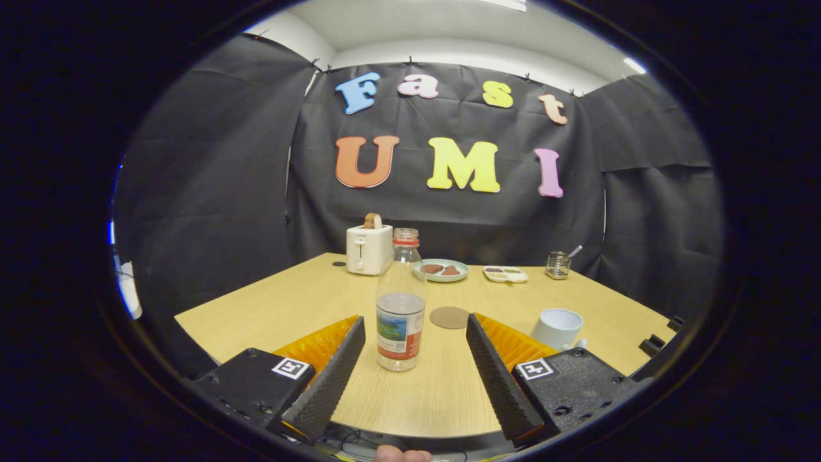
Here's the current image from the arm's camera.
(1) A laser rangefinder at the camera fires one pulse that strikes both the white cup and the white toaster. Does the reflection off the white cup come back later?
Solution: no
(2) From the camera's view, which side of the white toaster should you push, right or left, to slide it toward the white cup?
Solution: left
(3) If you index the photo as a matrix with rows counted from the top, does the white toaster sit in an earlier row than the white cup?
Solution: yes
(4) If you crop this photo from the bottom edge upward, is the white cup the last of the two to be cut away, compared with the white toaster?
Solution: no
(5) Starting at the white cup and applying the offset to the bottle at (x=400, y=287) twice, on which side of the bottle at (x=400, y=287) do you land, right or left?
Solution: left
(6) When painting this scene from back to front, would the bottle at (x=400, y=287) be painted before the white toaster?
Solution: no
